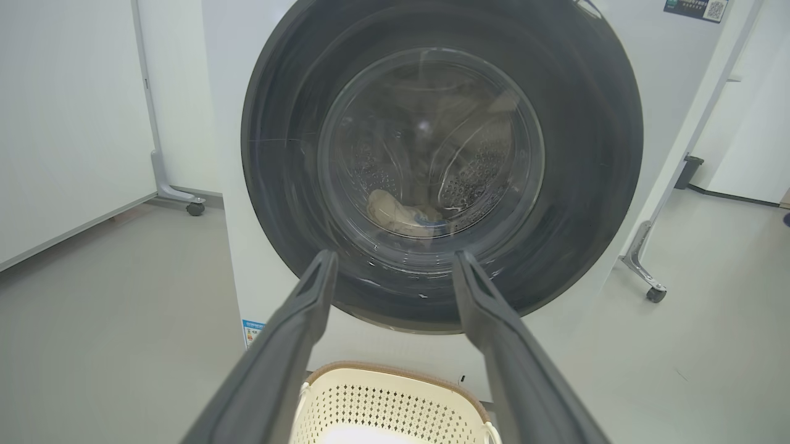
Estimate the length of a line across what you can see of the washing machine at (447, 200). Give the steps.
Actual size: about 58.1 cm
Opposite edges: (224, 200), (645, 200)
Size in the image = 645 - 224 = 421 px
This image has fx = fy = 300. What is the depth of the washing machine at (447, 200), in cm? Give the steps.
Distance = focal length * actual size / size in the image = 300 * 58.1 / 421 = 41.4 cm
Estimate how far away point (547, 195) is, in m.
0.39
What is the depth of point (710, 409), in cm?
64.9
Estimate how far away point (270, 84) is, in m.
0.34
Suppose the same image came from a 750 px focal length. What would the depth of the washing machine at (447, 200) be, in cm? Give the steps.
Distance = focal length * actual size / size in the image = 750 * 58.1 / 421 = 103.5 cm
